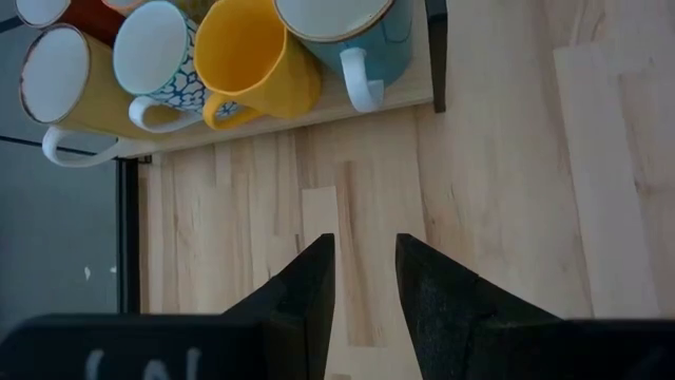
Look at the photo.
Give the depth of pixel (269, 255) relative to the camera. Answer in centimetres. -> 40.6cm.
Check if pixel (415, 264) is closer to camera than pixel (287, 231). -> Yep.
Tell me how far it is between pixel (614, 296) and pixel (287, 231). Answer in centimetres. -> 32.4cm.
Let me know the depth of pixel (614, 296). Answer in centimetres. -> 29.7cm.
Would you say pixel (352, 149) sits under 20cm away from the camera? -> Nope.
distance from camera to pixel (346, 240)? Answer in centimetres. -> 37.8cm.
